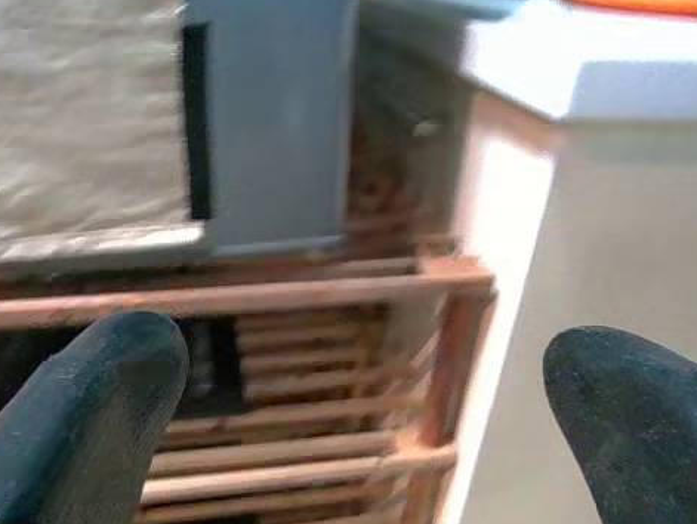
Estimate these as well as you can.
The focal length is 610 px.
Prompt: what depth is the surface at column 422, row 184 at
Give it in cm. Just the number.
Response: 57.1

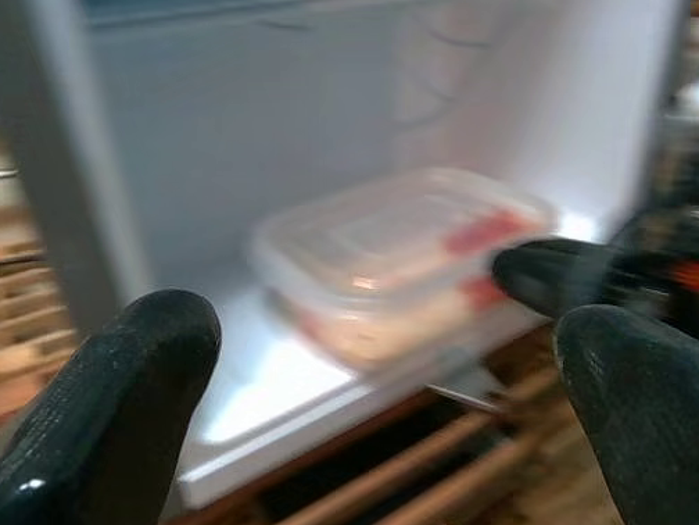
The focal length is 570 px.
Prompt: what depth is the surface at column 518, row 440 at
Give it in cm. Just the number.
Response: 34.0

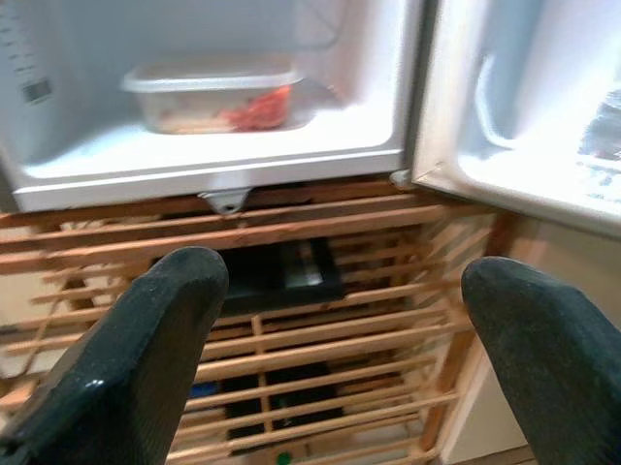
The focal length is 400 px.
Prompt: what depth is the surface at column 391, row 223 at
Give it in cm. Just the number.
Response: 38.6

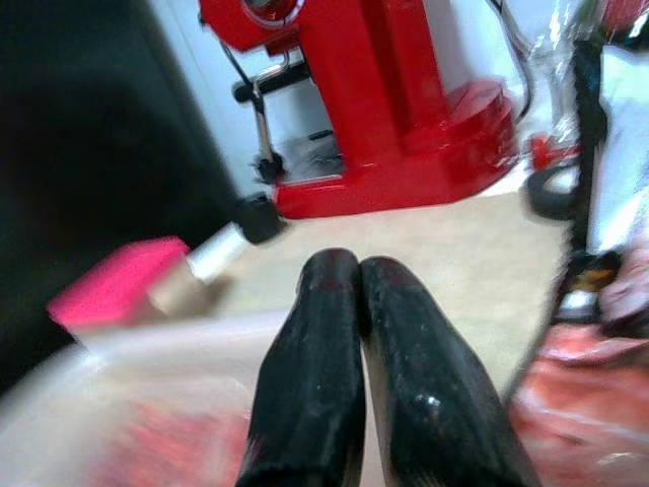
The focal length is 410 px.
Prompt: what depth is the surface at column 221, row 33 at
Give it in cm. Just the number.
Response: 40.5

